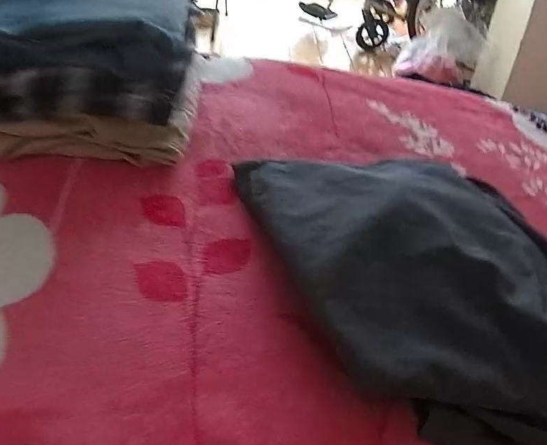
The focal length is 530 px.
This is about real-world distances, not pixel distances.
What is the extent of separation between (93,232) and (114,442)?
0.211 m

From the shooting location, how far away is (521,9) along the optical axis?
1626mm

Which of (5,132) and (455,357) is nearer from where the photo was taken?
(455,357)

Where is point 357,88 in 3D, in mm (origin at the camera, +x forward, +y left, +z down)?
(765, -127, -203)

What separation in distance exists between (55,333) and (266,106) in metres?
0.418

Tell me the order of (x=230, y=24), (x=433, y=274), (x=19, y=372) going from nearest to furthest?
(x=19, y=372)
(x=433, y=274)
(x=230, y=24)

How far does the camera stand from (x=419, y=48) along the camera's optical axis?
1967mm

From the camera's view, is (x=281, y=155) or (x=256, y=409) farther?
(x=281, y=155)

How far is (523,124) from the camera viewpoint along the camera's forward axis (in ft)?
2.634

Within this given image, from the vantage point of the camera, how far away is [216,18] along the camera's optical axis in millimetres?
2197

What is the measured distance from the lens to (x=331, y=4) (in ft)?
7.497

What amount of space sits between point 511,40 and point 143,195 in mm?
1686

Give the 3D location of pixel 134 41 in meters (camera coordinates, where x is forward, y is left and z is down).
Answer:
(0.500, 0.135, -0.189)

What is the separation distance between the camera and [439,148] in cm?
67.9

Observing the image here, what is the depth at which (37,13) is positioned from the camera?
517mm

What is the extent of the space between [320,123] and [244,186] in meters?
0.186

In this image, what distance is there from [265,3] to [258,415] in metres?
2.637

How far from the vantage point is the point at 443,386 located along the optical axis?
357 mm

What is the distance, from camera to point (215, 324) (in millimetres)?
407

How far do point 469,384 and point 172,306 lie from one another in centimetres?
23.9

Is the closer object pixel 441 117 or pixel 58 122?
pixel 58 122

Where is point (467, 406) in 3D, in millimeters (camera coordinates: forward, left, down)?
(358, -149, 131)

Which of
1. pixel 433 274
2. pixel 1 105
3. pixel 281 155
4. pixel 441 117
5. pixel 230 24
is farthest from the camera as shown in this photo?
pixel 230 24
